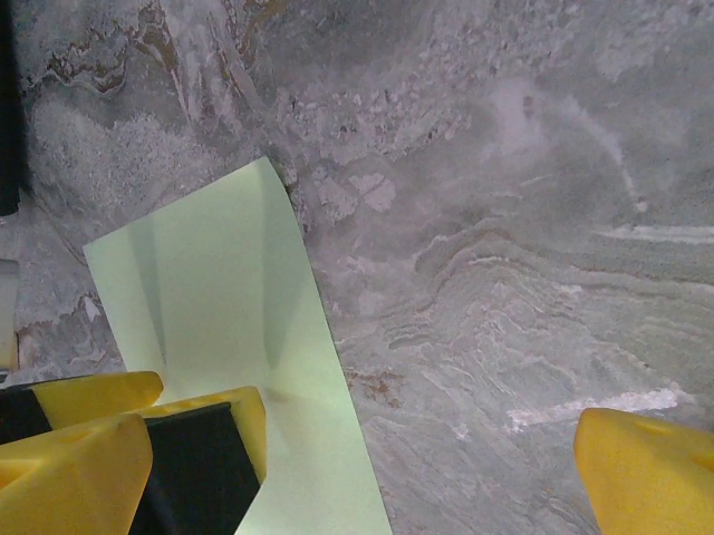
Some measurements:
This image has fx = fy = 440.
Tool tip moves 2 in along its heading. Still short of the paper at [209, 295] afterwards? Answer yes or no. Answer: yes
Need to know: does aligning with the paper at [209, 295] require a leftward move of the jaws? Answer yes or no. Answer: yes
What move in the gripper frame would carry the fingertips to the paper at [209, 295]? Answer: left 2.8 in, down 1.1 in, forward 4.5 in
